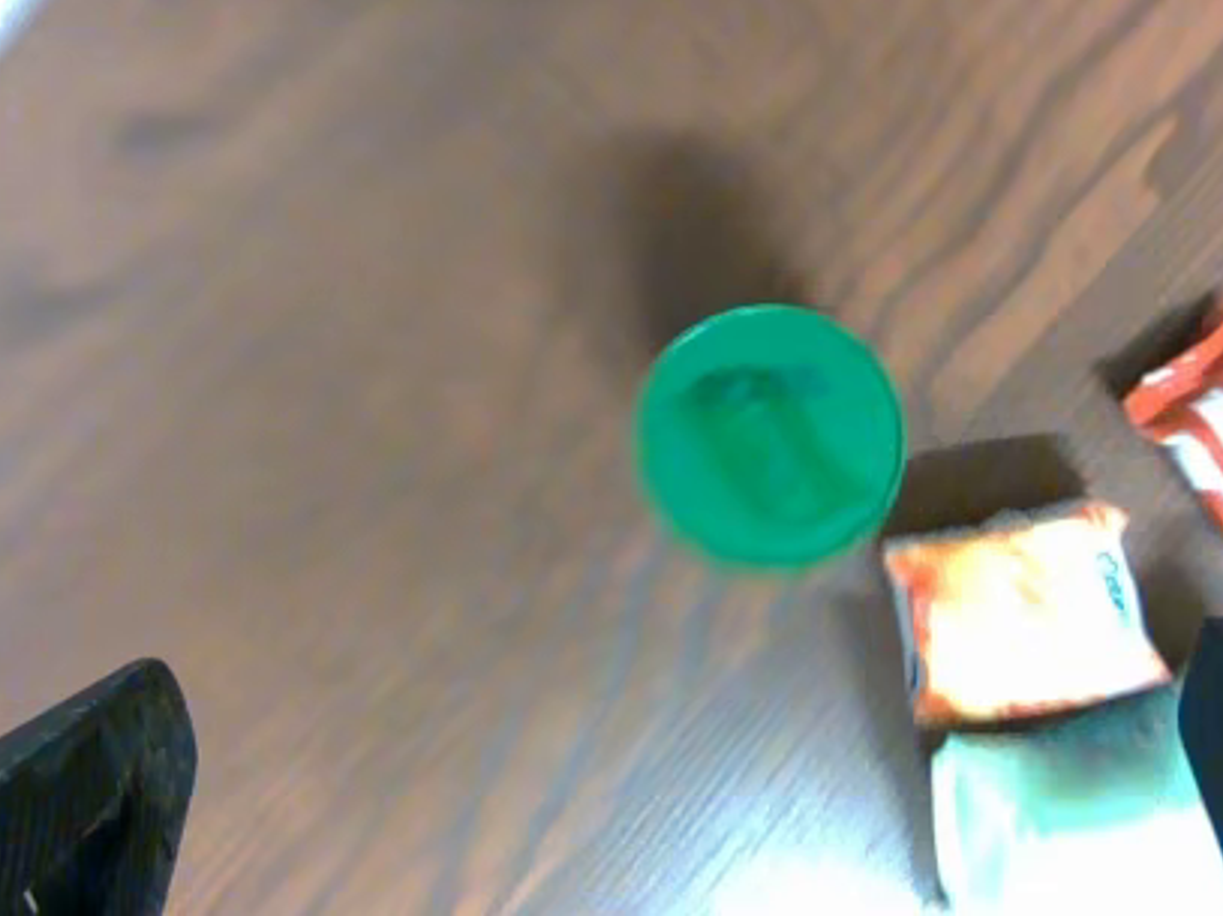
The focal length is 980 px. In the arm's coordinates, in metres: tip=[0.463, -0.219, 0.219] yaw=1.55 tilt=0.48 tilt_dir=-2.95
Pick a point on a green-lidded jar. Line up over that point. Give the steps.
Green-lidded jar: pixel (770, 433)
Where the gripper would land: (731, 538)
Error right in the image ≈ 0.009 m
Error up in the image ≈ 0.026 m
Image right, in the arm's axes = (cos(yaw), sin(yaw)) = (cos(1.55), sin(1.55)) = (0.021, 1.000)
Image up, in the arm's axes = (-sin(yaw), cos(yaw)) = (-1.000, 0.021)
Move = error right * image right + error up * image up = 0.009 * (0.021, 1.000) + 0.026 * (-1.000, 0.021) = (-0.026, 0.010) m
Goal = tip + move = (0.463, -0.219) + (-0.026, 0.010) = (0.437, -0.209) m
Distance to move = sqrt((-0.026)^2 + 0.010^2) = 0.028 m
Lined up already (within 0.02 m)? 0.028 >= 0.02, so no
